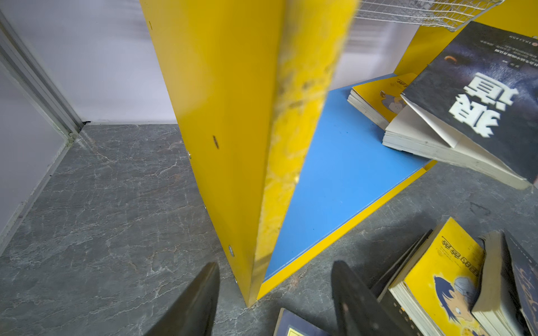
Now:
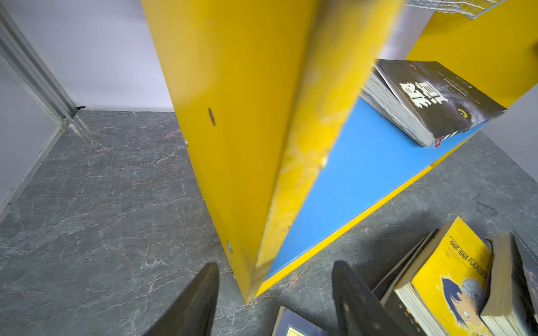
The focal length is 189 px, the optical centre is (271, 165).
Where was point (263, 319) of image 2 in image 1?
[264, 321]
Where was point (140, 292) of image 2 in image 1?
[146, 298]
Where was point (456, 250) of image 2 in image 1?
[449, 250]
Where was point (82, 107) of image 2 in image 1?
[88, 122]
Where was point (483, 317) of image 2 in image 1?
[474, 312]
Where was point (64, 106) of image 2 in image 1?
[71, 121]
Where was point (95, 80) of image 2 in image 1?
[101, 96]
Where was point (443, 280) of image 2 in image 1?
[435, 278]
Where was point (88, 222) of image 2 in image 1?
[96, 232]
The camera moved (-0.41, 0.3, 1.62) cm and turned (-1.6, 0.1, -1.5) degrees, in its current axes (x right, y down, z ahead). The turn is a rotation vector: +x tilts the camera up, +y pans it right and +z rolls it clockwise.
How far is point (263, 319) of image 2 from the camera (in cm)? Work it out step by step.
Same point in image 1: (264, 321)
Lens distortion: small, but non-square pixels can throw off triangulation
Estimated depth ≈ 24.9 cm
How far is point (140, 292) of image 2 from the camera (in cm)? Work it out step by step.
Same point in image 1: (146, 298)
Lens distortion: small, but non-square pixels can throw off triangulation
Estimated depth ≈ 25.1 cm
